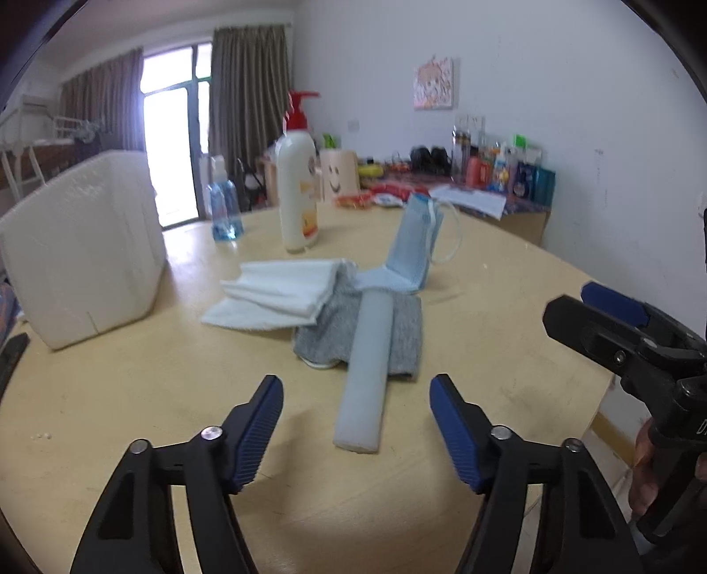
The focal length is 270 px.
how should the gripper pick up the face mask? Pinch it lightly by an edge and keep the ear loop from snagging.
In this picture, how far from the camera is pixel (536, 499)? Approximately 8.9 centimetres.
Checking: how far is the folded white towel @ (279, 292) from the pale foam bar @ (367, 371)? That's roughly 8.3 centimetres.
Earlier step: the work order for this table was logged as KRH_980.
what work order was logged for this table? The work order logged was KRH_980.
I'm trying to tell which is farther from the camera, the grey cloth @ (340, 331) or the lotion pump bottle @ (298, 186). The lotion pump bottle.
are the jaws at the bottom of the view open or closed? The jaws are open, with a wide gap between the pads.
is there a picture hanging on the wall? yes, there is
